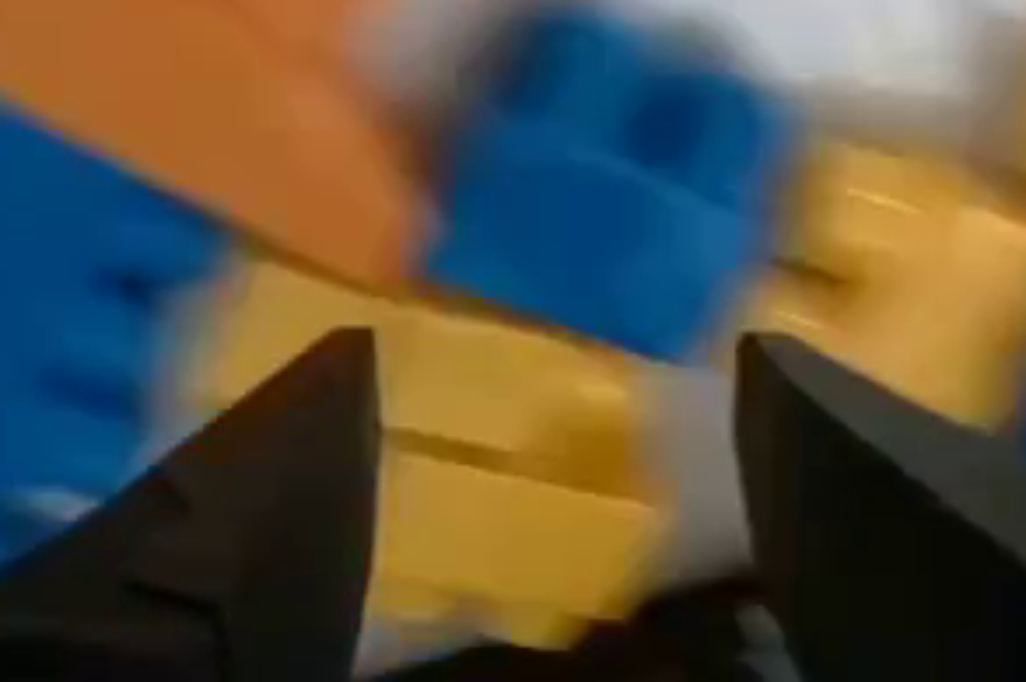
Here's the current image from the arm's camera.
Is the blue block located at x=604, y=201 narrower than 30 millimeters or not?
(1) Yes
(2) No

(2)

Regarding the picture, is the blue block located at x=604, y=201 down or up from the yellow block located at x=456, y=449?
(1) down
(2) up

(2)

